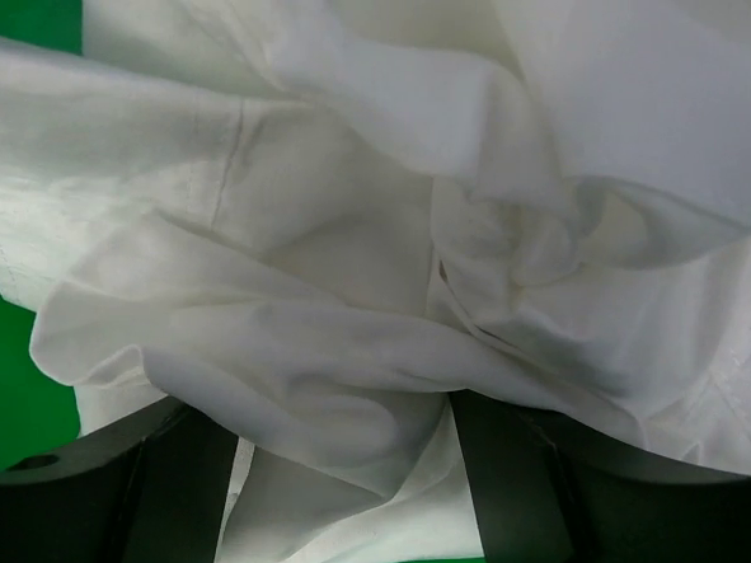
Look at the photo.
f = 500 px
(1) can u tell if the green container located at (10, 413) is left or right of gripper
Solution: left
